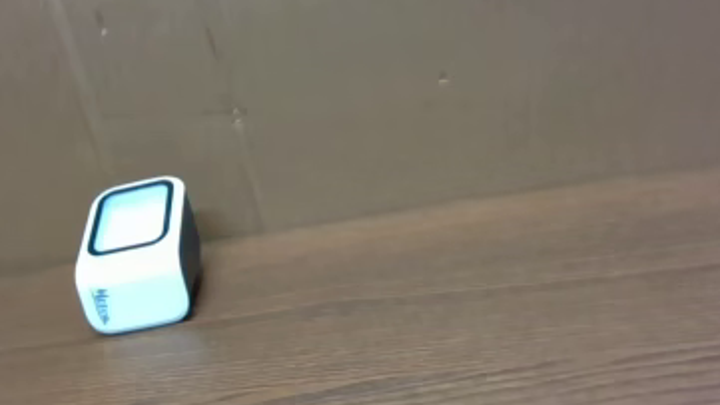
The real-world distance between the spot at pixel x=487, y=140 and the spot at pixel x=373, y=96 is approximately 0.11 m.
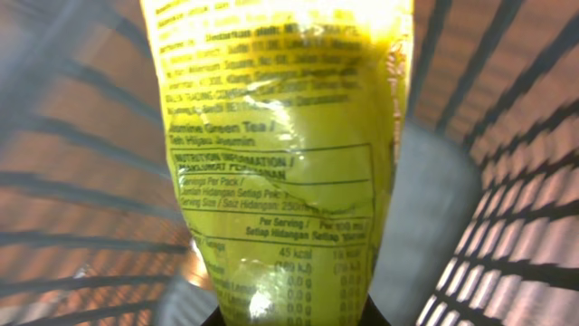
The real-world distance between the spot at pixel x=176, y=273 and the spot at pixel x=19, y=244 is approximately 0.16 m.
